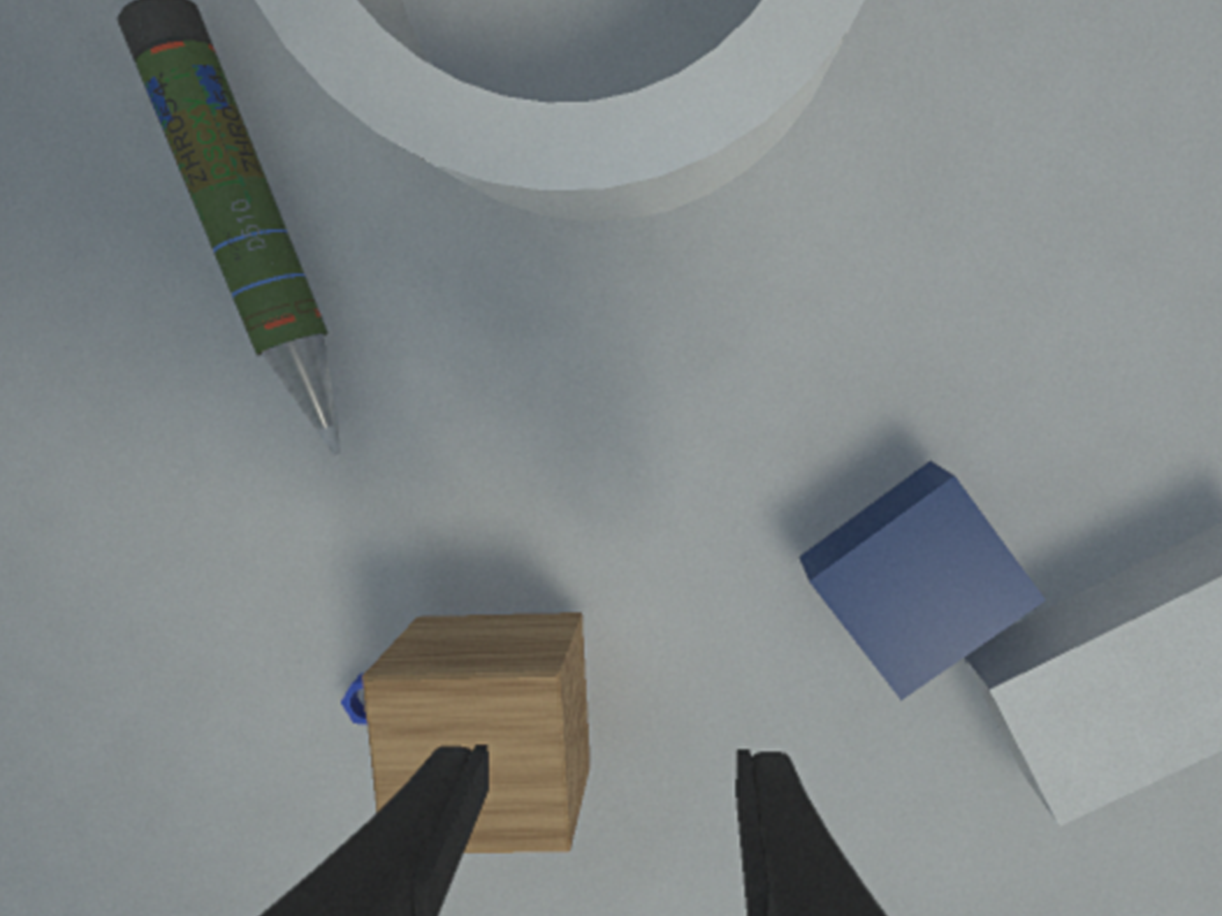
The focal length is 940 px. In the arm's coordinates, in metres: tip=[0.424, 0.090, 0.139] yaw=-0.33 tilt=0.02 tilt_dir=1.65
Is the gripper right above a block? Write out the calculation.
Block: at (919, 578)
Where the gripper would land: (639, 623)
Error right in the picture ~ 0.056 m
Error up in the picture ~ 0.016 m
Picture right, in the arm's axes = (cos(yaw), sin(yaw)) = (cos(-0.33), sin(-0.33)) = (0.946, -0.324)
Picture up, in the arm's axes = (-sin(yaw), cos(yaw)) = (0.324, 0.946)
Move = error right * picture right + error up * picture up = 0.056 * (0.946, -0.324) + 0.016 * (0.324, 0.946) = (0.058, -0.003) m
New position = tip + move = (0.424, 0.090) + (0.058, -0.003) = (0.482, 0.087) m
Distance to move = sqrt(0.058**2 + (-0.003)**2) = 0.058 m
Lined up (within 0.02 m)? 0.058 >= 0.02, so no
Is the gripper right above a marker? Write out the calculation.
Marker: at (233, 198)
Where the gripper would land: (639, 623)
Error right in the picture ~ -0.076 m
Error up in the picture ~ 0.085 m
Picture right, in the arm's axes = (cos(yaw), sin(yaw)) = (cos(-0.33), sin(-0.33)) = (0.946, -0.324)
Picture up, in the arm's axes = (-sin(yaw), cos(yaw)) = (0.324, 0.946)
Move = error right * picture right + error up * picture up = -0.076 * (0.946, -0.324) + 0.085 * (0.324, 0.946) = (-0.044, 0.105) m
New position = tip + move = (0.424, 0.090) + (-0.044, 0.105) = (0.380, 0.195) m
Distance to move = sqrt((-0.044)**2 + 0.105**2) = 0.114 m
Lined up (within 0.02 m)? 0.114 >= 0.02, so no
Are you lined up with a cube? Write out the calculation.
Cube: at (497, 703)
Where the gripper would land: (639, 623)
Error right in the picture ~ -0.024 m
Error up in the picture ~ -0.004 m
Picture right, in the arm's axes = (cos(yaw), sin(yaw)) = (cos(-0.33), sin(-0.33)) = (0.946, -0.324)
Picture up, in the arm's axes = (-sin(yaw), cos(yaw)) = (0.324, 0.946)
Move = error right * picture right + error up * picture up = -0.024 * (0.946, -0.324) + (-0.004) * (0.324, 0.946) = (-0.024, 0.004) m
New position = tip + move = (0.424, 0.090) + (-0.024, 0.004) = (0.400, 0.094) m
Distance to move = sqrt((-0.024)**2 + 0.004**2) = 0.024 m
Lined up (within 0.02 m)? 0.024 >= 0.02, so no
